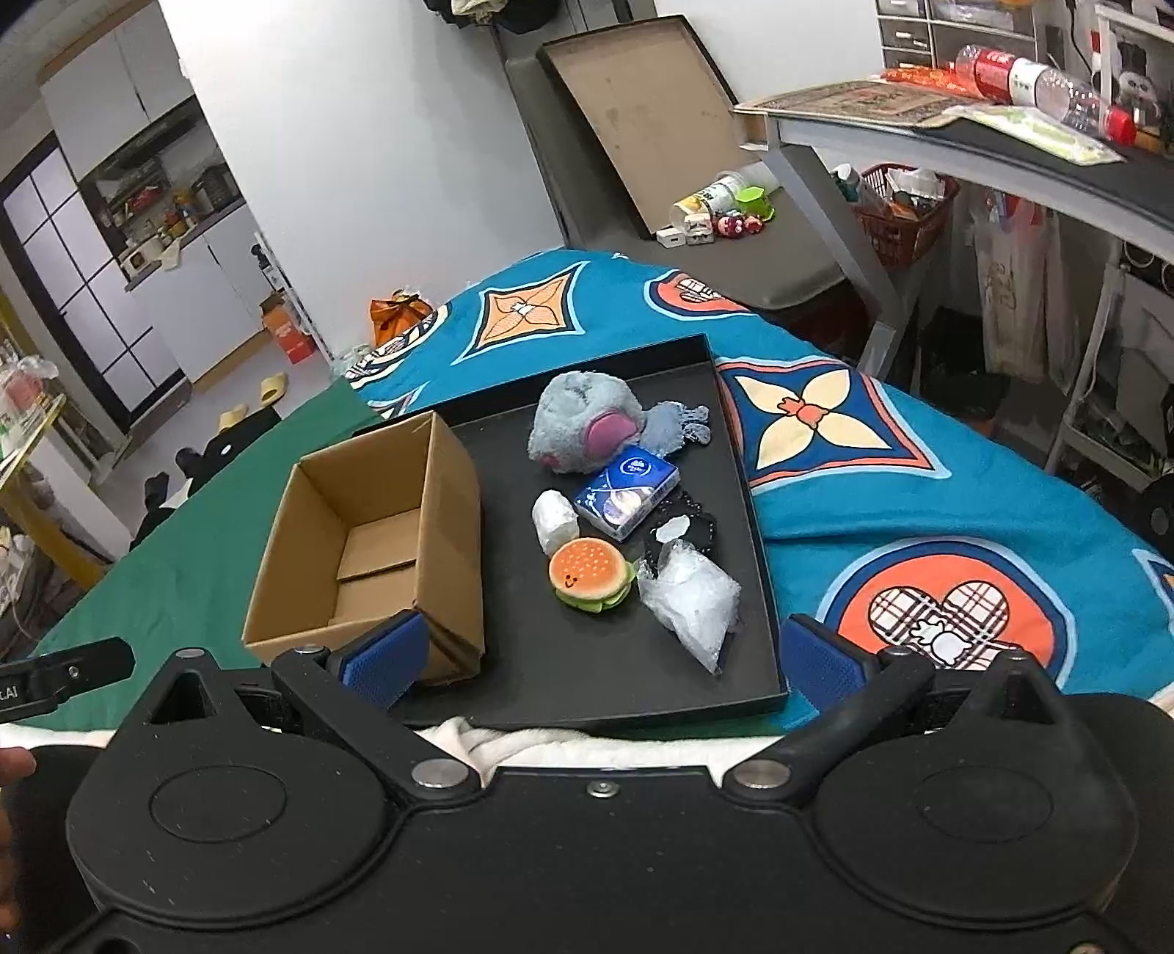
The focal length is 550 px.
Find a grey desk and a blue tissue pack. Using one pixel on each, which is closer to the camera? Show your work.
Grey desk: pixel (954, 155), depth ≈ 26.4 cm
Blue tissue pack: pixel (628, 492), depth ≈ 39.7 cm
Comparison: 26.4 < 39.7
Answer: grey desk
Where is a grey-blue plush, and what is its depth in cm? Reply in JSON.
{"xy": [588, 423], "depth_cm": 40.6}
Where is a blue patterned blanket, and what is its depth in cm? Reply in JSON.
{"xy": [918, 470], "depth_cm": 35.5}
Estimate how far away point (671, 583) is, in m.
0.320
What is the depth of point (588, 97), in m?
0.739
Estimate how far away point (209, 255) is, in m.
1.909
